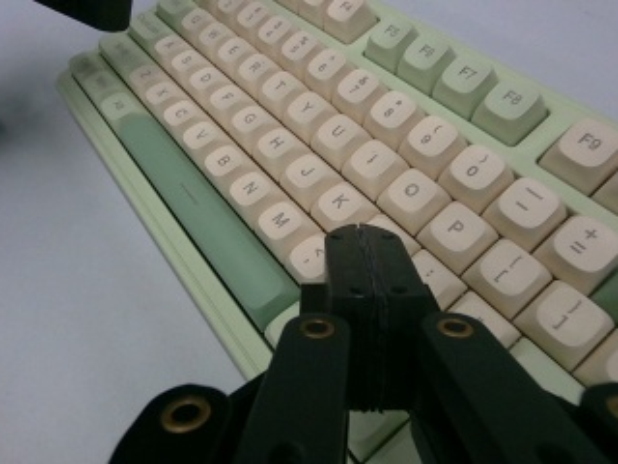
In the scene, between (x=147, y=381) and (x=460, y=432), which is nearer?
(x=460, y=432)

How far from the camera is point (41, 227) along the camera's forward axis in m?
0.207

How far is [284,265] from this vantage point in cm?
13.8

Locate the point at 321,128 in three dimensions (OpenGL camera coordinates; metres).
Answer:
(0.005, 0.039, -0.158)

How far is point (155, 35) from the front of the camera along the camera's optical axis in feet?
0.707

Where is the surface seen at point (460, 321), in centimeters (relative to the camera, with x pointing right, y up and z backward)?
(2.6, -1.5, -7.0)

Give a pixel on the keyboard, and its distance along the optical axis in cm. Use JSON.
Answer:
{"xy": [319, 116], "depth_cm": 16.1}

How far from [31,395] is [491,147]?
192 millimetres

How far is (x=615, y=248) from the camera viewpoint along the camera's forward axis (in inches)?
4.25

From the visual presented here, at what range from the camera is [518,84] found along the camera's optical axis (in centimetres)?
13.7

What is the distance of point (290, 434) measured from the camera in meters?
0.048

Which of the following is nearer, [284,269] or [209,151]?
[284,269]

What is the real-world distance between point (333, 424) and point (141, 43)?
229 mm

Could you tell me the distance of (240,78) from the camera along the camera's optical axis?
0.610 feet

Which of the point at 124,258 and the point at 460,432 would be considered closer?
the point at 460,432

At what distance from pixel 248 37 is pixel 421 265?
14.1 cm

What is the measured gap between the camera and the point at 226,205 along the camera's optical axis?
15.7 cm

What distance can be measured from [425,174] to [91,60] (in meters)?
0.184
